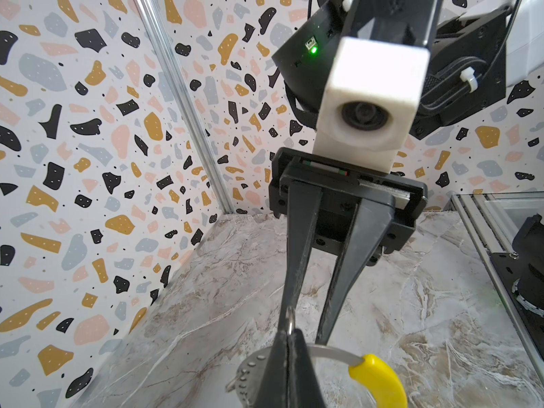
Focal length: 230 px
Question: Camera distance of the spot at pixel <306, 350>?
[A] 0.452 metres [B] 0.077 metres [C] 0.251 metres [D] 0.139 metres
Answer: B

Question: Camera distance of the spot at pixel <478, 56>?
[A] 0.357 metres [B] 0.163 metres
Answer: B

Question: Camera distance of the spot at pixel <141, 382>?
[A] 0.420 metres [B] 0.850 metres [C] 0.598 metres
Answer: A

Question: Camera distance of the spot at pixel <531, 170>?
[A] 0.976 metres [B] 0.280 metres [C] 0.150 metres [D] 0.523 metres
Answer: D

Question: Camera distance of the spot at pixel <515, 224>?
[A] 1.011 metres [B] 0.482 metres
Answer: B

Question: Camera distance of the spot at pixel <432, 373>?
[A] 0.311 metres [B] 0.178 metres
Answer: A

